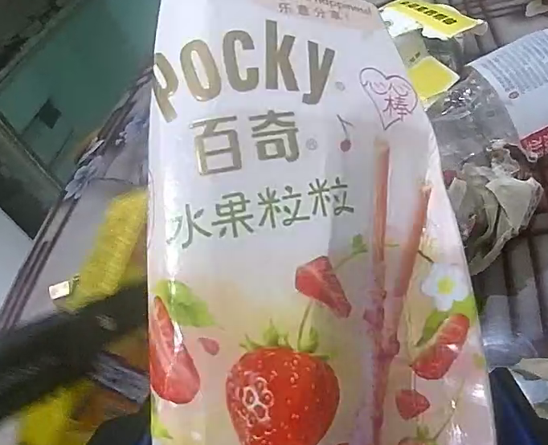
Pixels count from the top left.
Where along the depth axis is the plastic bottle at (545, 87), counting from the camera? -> 21.5cm
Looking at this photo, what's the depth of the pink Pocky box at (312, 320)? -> 8.7cm
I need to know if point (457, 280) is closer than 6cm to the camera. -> No
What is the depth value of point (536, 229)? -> 22.0cm
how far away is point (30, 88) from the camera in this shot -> 202.5cm
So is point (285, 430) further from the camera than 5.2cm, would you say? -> Yes
